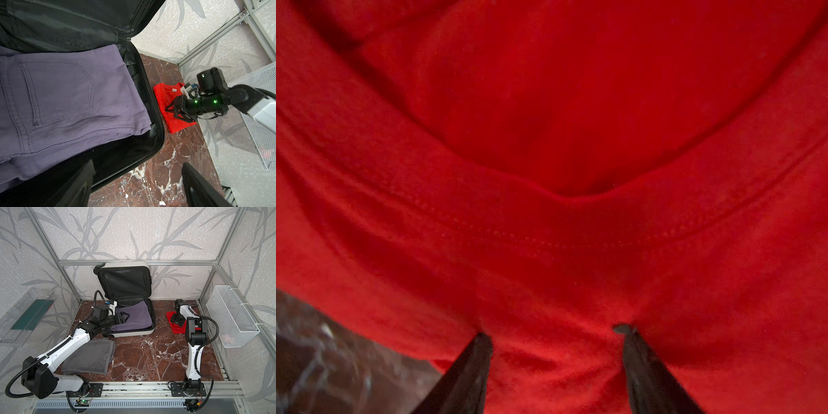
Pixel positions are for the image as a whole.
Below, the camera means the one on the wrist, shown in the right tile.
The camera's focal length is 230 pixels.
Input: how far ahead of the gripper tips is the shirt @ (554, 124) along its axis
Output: 17 millimeters
